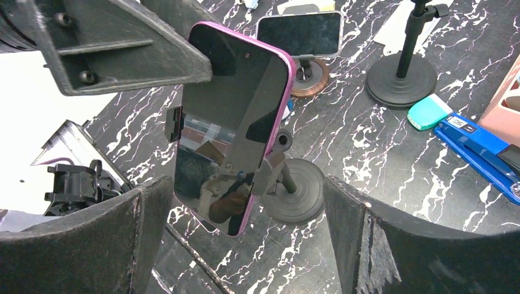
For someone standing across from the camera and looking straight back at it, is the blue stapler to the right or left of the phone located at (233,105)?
left

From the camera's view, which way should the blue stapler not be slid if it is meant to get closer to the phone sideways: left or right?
right

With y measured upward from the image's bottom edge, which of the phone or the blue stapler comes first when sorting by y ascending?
the blue stapler

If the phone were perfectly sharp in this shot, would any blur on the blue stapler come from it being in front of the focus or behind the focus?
behind the focus

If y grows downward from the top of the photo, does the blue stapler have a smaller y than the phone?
no

